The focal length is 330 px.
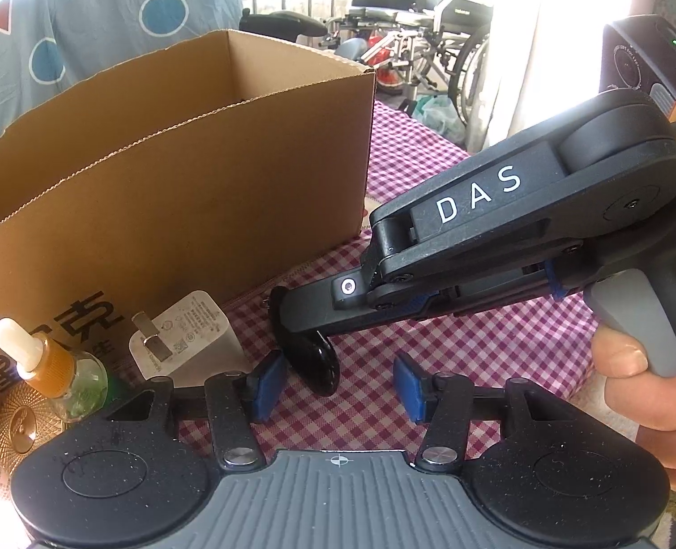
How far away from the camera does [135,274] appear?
13.0 centimetres

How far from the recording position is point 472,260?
0.075 m

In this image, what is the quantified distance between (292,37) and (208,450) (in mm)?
1204

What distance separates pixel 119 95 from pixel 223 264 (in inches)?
8.24

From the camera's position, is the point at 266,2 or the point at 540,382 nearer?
the point at 540,382

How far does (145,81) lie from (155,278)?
210mm

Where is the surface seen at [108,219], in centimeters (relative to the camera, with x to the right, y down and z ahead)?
(-8.7, -2.1, 10.5)

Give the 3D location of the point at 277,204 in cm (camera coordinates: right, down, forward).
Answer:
(-2.9, -3.3, 15.6)

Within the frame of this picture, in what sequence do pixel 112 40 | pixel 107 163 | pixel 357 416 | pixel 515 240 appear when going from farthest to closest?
pixel 112 40
pixel 357 416
pixel 107 163
pixel 515 240

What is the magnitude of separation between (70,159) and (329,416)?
30.4 cm

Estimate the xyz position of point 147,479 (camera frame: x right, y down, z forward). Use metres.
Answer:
(-0.037, 0.040, 0.049)

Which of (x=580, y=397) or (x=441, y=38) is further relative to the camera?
(x=441, y=38)

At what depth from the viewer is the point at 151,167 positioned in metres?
0.104

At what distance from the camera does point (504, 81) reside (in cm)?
84.9

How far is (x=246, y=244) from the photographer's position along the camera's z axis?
161 mm

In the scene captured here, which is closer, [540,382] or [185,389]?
[185,389]

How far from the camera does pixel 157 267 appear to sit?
5.34 inches

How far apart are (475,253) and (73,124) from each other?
0.319m

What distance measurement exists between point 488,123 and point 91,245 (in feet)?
3.897

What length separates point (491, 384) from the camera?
0.151 meters

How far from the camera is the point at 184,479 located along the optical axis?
51 mm

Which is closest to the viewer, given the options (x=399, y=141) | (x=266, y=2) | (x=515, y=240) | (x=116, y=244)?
(x=515, y=240)

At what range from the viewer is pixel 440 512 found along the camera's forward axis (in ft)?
0.150
